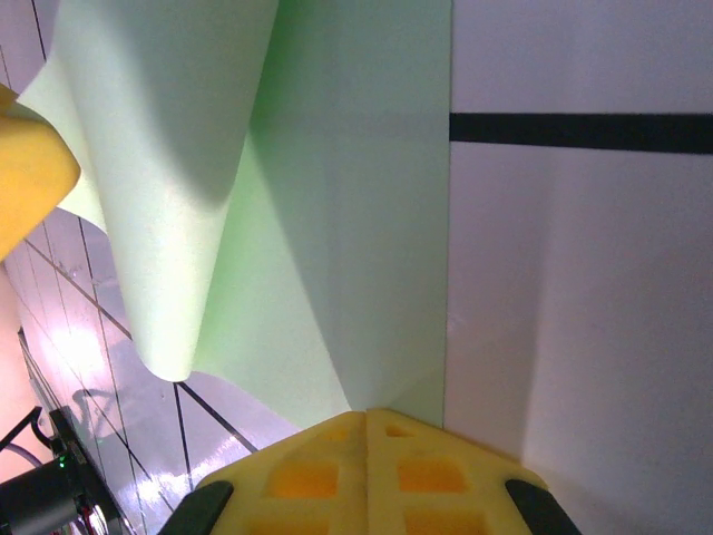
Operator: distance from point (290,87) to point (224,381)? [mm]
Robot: 98
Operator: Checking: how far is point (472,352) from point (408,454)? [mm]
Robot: 20
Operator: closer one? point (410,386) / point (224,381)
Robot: point (410,386)
